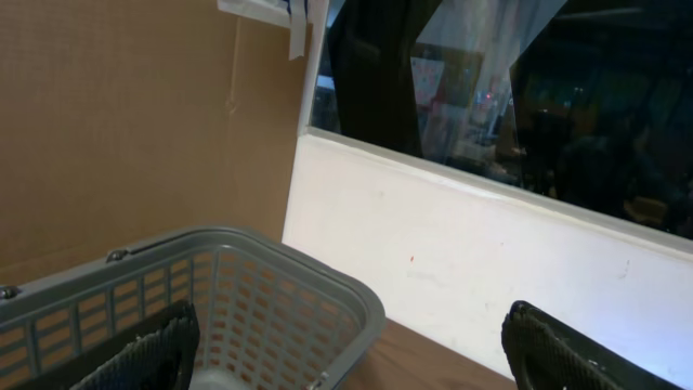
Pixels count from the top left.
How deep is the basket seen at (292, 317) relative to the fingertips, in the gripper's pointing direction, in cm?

That'd be 28.6 centimeters.

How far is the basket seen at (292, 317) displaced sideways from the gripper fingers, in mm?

Roughly 77 millimeters to the left for the basket seen at (292, 317).

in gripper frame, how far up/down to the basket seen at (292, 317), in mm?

The gripper's vertical error to the basket seen at (292, 317), expressed in its own frame, is 289 millimeters down.

